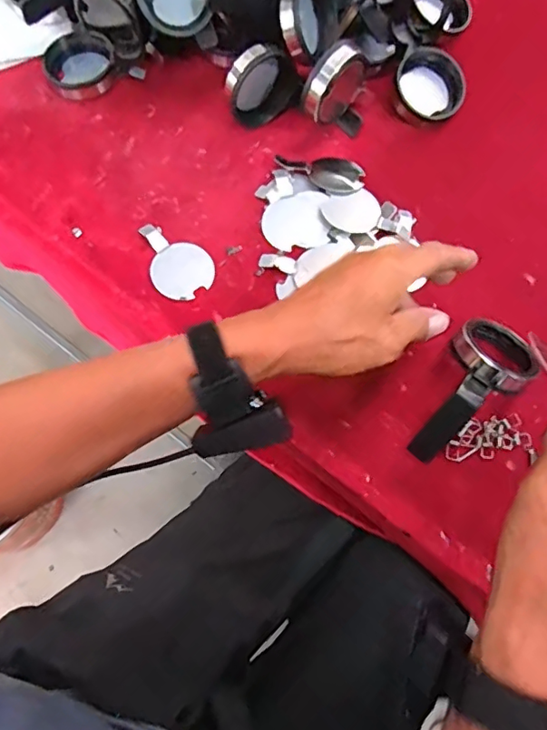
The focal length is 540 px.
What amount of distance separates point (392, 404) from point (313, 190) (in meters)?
0.212

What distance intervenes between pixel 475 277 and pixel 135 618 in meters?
0.411

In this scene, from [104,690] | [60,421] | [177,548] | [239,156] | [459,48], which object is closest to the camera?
[60,421]

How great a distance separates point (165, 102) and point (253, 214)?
15.8 centimetres

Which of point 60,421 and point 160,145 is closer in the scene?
point 60,421

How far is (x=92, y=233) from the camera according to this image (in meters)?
0.480

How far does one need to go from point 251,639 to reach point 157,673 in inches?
3.22

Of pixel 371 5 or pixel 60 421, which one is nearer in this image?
pixel 60 421

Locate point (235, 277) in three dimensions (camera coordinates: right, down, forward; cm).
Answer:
(-3.4, -7.6, 47.4)

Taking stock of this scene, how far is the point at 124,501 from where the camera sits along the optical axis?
3.562ft

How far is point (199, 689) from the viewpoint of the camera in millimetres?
421

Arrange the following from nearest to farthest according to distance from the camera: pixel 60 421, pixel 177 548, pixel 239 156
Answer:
pixel 60 421 < pixel 177 548 < pixel 239 156

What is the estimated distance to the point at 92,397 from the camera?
0.313 metres

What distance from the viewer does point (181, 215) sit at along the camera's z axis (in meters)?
0.496

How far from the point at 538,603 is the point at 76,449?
0.850 feet

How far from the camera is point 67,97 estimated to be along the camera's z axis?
21.09 inches

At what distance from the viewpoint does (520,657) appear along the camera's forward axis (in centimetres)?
24.8

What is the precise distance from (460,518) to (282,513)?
142 mm

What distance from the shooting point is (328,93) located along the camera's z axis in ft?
1.577

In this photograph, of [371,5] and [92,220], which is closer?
[92,220]

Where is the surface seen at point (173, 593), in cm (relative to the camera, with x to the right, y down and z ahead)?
(-8.2, 18.7, 42.8)

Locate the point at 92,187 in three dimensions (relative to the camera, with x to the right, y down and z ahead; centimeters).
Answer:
(-16.7, -16.3, 50.1)

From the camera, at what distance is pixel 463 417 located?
0.401m
